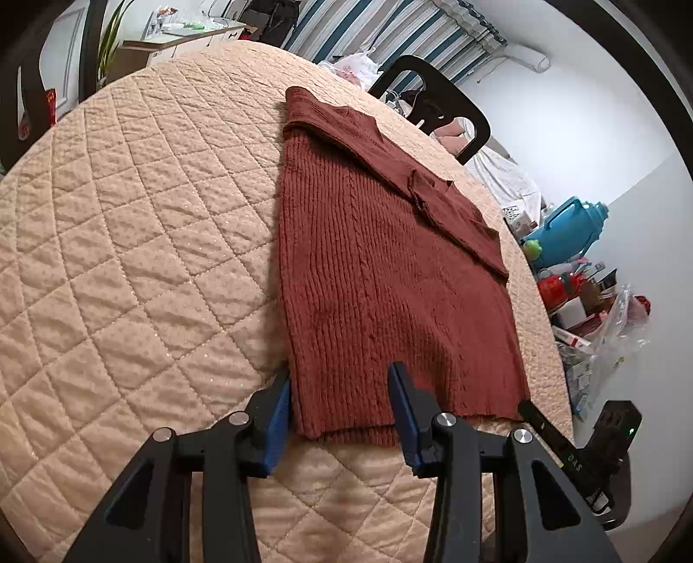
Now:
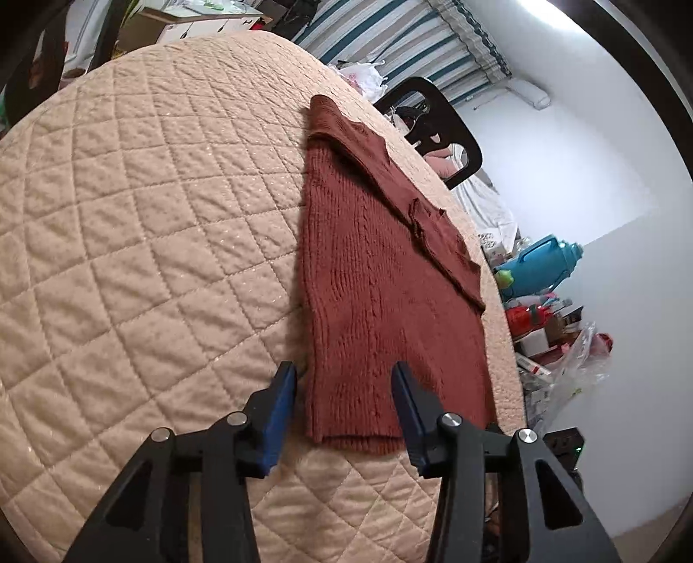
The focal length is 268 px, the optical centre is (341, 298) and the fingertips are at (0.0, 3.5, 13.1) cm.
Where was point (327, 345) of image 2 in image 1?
[308, 335]
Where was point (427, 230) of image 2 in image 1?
[430, 201]
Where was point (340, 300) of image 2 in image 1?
[323, 285]
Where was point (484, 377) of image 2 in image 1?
[513, 354]
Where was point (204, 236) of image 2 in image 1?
[170, 242]
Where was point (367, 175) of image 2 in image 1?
[351, 154]
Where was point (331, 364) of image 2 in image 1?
[316, 355]
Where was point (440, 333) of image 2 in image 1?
[455, 306]
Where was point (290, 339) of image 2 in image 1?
[263, 333]
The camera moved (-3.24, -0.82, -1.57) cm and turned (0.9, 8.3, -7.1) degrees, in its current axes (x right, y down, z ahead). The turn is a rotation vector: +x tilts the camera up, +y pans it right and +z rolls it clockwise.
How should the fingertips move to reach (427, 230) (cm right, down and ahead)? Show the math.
Match in image 1: (430, 201)
Lens distortion: too large to triangulate
Depth ≈ 31.4 cm
Right of the camera ≈ 10.7 cm
Down from the camera ≈ -8.5 cm
Offset = (right, down, depth) - fingertips = (10.7, -8.5, 31.4) - (0.0, 3.5, 13.1) = (10.7, -12.0, 18.3) cm
Between the fingers? no
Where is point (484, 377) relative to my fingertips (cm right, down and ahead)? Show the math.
Match in image 1: (513, 354)
Lens distortion: too large to triangulate
Depth ≈ 30.5 cm
Right of the camera ≈ 18.8 cm
Down from the camera ≈ 10.5 cm
Offset = (right, down, depth) - fingertips = (18.8, 10.5, 30.5) - (0.0, 3.5, 13.1) = (18.8, 7.0, 17.4) cm
Between the fingers? no
